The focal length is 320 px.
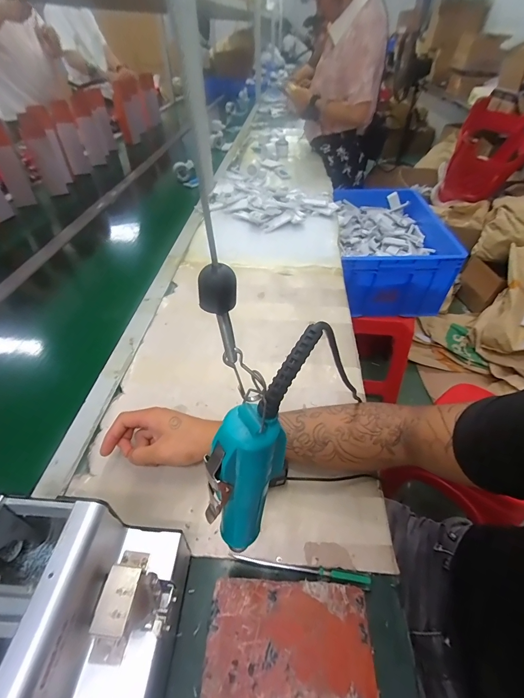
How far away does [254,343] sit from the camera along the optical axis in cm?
60.2

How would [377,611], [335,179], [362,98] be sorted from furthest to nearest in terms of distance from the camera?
1. [335,179]
2. [362,98]
3. [377,611]

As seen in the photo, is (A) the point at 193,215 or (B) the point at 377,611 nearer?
(B) the point at 377,611

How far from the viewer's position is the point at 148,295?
2.253 feet

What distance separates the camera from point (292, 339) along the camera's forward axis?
59.8 cm

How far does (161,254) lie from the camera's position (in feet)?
6.085

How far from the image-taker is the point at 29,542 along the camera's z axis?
303 mm

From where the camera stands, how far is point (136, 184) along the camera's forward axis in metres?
1.704

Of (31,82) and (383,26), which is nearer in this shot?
(383,26)

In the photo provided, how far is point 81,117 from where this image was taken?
1.217m

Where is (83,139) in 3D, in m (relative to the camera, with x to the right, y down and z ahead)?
(-0.688, -0.808, 1.240)

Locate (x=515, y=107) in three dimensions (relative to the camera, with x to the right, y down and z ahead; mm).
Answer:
(1475, -1409, 1874)

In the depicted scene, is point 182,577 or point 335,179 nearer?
point 182,577

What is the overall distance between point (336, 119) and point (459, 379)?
1.172 metres

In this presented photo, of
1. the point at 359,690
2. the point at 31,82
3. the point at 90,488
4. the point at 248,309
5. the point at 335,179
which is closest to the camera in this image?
the point at 359,690

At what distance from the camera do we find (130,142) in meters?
1.519

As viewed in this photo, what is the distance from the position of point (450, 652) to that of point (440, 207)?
2.246 meters

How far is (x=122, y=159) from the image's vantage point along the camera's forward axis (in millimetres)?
1532

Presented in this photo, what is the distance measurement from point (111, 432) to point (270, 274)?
0.485 meters

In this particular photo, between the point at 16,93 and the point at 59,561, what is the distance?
2107mm

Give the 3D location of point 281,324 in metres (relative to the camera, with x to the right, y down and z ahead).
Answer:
(0.037, -0.048, 0.628)

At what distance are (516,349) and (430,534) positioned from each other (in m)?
1.091

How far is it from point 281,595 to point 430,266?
896 millimetres
